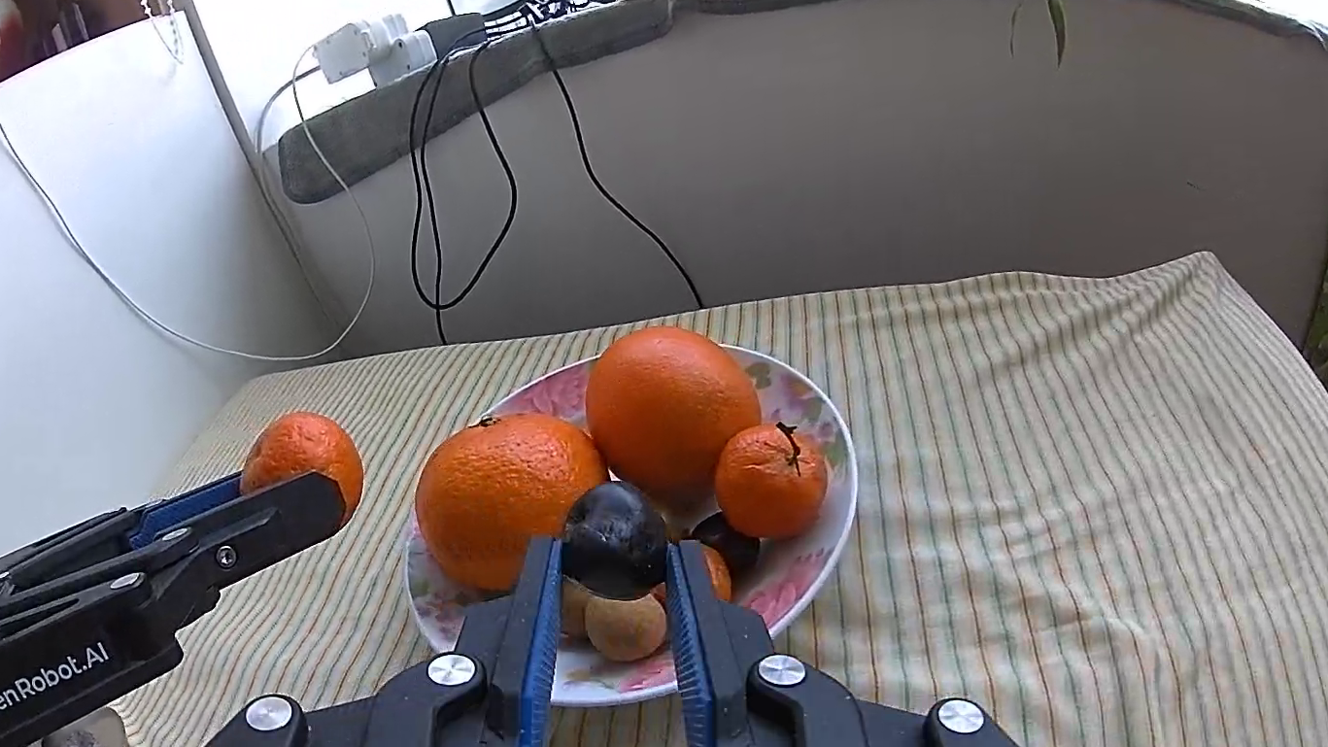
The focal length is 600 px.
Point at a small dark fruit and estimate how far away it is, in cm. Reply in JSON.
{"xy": [616, 538], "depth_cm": 11.7}
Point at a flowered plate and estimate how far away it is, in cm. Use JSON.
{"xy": [789, 573], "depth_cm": 17.6}
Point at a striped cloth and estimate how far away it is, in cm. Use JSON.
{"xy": [1065, 591], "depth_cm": 15.2}
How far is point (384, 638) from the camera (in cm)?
23.2
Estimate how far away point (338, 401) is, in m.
0.414
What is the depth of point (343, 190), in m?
0.516
